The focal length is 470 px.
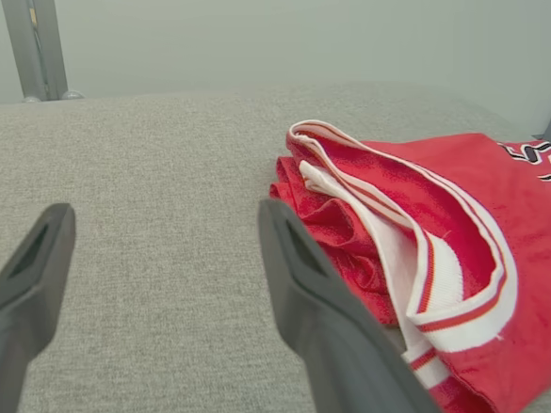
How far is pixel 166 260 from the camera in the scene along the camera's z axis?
249 millimetres

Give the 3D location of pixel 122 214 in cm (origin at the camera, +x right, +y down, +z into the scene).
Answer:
(-9.1, 0.5, 27.3)

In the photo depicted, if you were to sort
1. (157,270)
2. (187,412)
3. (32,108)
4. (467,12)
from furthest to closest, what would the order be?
(467,12) → (32,108) → (157,270) → (187,412)

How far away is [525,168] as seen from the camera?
327mm

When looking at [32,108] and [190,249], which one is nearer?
[190,249]

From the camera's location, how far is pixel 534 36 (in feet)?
3.043

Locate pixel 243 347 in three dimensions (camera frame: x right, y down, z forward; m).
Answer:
(-0.015, 0.064, 0.219)

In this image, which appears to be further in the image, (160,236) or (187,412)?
(160,236)

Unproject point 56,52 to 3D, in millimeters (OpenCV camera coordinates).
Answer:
(-332, -240, 652)

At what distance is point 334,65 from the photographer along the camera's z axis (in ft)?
2.717

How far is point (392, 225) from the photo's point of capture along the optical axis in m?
0.254

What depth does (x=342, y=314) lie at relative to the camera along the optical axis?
83mm

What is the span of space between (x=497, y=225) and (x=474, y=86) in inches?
29.81

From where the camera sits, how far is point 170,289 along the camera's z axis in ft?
0.772

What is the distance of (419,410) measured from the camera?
0.231 feet

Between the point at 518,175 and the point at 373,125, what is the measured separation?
0.127 meters

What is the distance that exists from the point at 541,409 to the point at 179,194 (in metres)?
0.204

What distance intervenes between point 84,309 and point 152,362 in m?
0.044

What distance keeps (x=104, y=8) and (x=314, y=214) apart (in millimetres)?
545

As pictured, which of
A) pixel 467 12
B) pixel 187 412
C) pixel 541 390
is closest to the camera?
pixel 187 412

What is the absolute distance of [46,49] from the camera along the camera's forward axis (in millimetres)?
646

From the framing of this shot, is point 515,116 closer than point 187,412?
No

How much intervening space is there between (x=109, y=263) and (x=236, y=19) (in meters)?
0.578
